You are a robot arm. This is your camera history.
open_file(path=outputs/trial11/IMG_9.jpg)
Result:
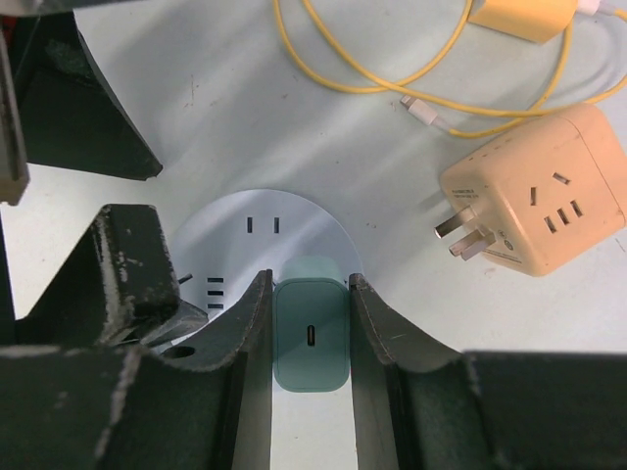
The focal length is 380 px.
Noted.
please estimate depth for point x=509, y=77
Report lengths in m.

From where the picture was taken, point x=509, y=77 is about 0.206 metres away.

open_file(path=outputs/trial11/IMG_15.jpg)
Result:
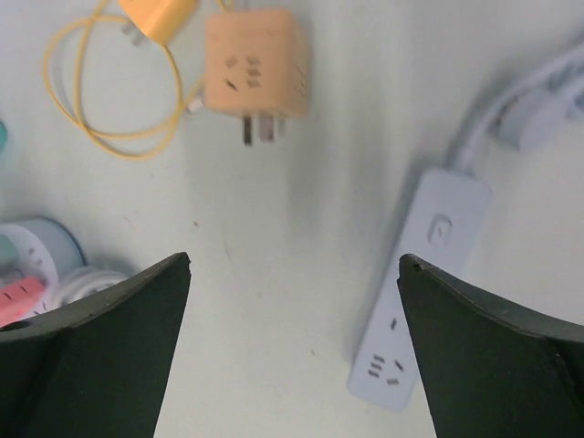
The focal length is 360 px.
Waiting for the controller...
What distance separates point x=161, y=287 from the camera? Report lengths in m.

Point x=161, y=287 lies at roughly 0.121 metres from the camera.

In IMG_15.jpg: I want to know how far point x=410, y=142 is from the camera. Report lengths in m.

The photo places point x=410, y=142 at a depth of 0.249 metres.

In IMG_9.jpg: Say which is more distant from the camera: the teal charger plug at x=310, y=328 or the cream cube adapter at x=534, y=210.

For the teal charger plug at x=310, y=328 versus the cream cube adapter at x=534, y=210, the deeper object is the cream cube adapter.

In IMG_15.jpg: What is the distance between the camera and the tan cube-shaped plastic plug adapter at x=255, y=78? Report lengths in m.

The tan cube-shaped plastic plug adapter at x=255, y=78 is at a depth of 0.212 metres.

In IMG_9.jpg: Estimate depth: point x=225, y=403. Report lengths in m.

The estimated depth of point x=225, y=403 from the camera is 0.061 metres.

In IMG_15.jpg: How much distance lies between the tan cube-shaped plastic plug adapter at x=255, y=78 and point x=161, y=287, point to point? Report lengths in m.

A straight line from the tan cube-shaped plastic plug adapter at x=255, y=78 to point x=161, y=287 would be 0.143 metres long.

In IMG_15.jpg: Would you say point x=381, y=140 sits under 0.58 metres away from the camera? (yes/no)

yes

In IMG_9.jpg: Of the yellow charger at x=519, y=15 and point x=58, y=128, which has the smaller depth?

Looking at the yellow charger at x=519, y=15 and point x=58, y=128, the camera sits closer to point x=58, y=128.

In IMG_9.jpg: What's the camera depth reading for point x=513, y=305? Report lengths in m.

Looking through the camera, point x=513, y=305 is about 0.219 metres away.

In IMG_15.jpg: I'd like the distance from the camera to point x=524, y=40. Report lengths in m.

The distance between the lens and point x=524, y=40 is 0.223 metres.

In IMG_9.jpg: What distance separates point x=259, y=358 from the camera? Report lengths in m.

From the lens, point x=259, y=358 is about 0.091 metres away.

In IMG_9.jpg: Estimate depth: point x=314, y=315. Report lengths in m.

Looking through the camera, point x=314, y=315 is about 0.132 metres away.

